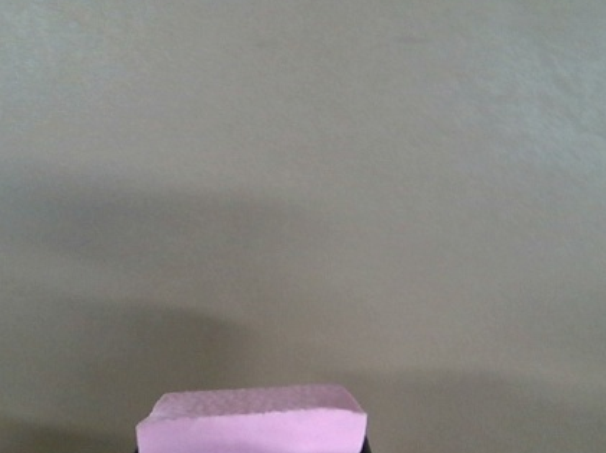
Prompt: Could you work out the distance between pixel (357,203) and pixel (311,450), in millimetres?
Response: Roughly 155 mm

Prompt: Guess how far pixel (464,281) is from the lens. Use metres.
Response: Roughly 0.269 m

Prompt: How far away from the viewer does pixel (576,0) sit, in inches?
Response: Roughly 9.8 in

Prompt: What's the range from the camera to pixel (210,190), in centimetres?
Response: Roughly 27.4 cm

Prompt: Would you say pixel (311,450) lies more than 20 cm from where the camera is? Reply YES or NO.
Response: NO

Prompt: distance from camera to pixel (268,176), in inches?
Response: Roughly 10.7 in

